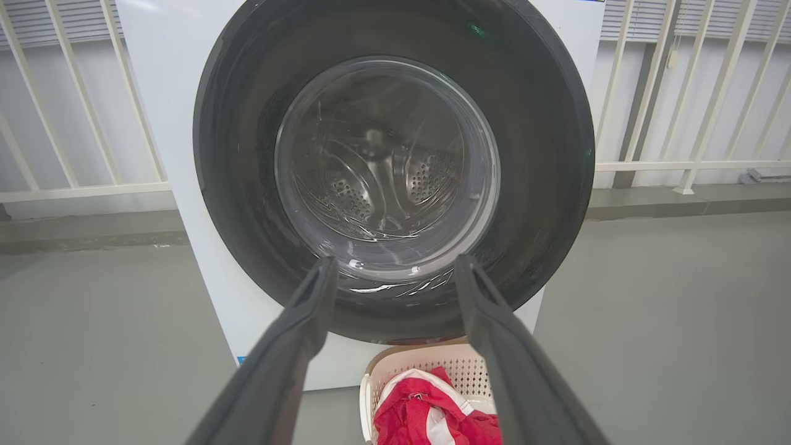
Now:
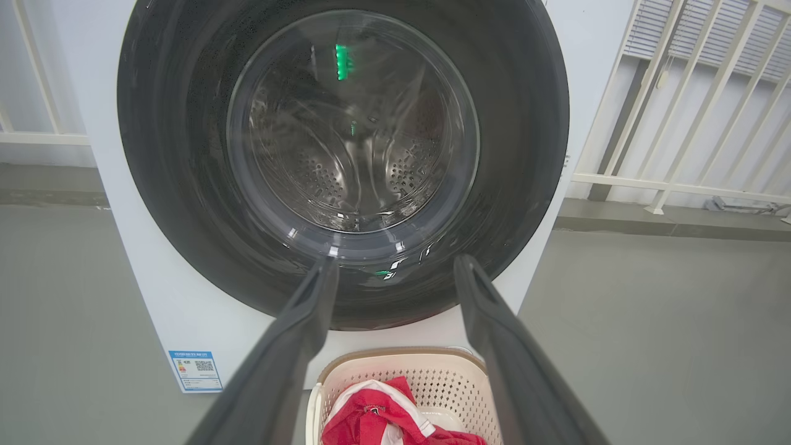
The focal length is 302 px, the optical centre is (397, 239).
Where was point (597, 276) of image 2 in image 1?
[629, 262]
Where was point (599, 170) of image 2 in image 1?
[620, 157]
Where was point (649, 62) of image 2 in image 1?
[655, 44]
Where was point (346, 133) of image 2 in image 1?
[368, 155]
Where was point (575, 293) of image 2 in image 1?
[606, 281]
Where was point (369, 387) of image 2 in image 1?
[411, 375]
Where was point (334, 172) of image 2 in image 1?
[361, 190]
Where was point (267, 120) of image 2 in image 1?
[303, 152]
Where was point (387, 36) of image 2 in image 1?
[395, 76]
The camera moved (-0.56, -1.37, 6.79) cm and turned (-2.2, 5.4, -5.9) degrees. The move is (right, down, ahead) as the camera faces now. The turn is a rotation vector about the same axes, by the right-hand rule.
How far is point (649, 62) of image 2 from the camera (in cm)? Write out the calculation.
Match in image 1: (655, 44)
Lens distortion: too large to triangulate
Depth ≈ 131.5 cm
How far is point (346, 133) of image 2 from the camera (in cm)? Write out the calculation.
Match in image 1: (368, 155)
Lens distortion: small
Without the rotation = (368, 155) rotated by (2.2, -5.4, 5.9) degrees = (348, 137)
Parallax in y = 137 - 133 = 4 px, too small to triangulate
Depth ≈ 39.7 cm
